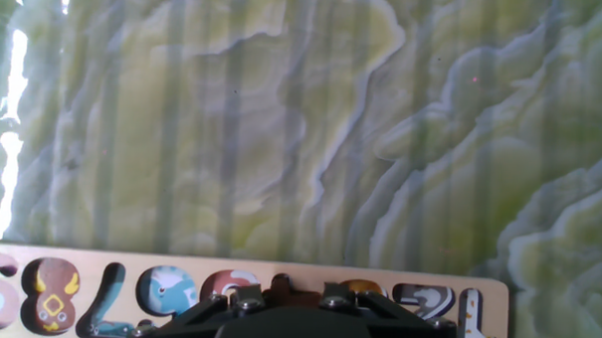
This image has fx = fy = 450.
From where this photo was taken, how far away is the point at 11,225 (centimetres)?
29.6 cm
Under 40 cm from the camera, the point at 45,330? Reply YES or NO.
YES
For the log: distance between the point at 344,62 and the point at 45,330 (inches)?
10.1 in
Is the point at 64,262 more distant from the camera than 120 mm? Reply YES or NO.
YES
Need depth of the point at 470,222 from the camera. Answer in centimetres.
28.6 cm
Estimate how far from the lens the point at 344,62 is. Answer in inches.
11.5 in
